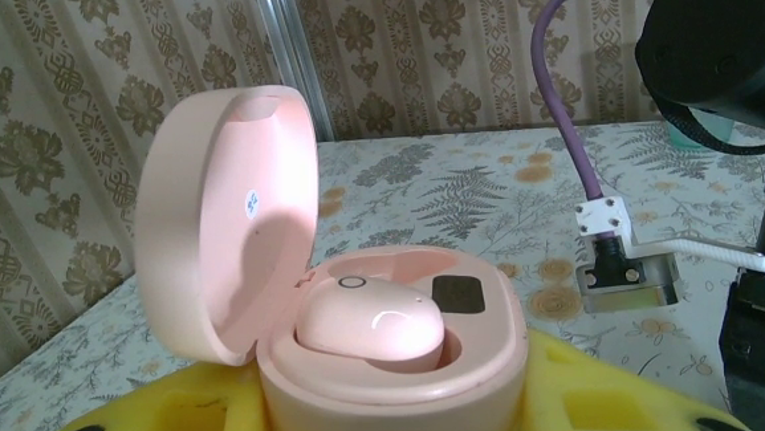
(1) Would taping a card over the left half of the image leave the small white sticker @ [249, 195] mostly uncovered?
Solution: no
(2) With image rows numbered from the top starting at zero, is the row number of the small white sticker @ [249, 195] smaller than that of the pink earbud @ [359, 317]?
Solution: yes
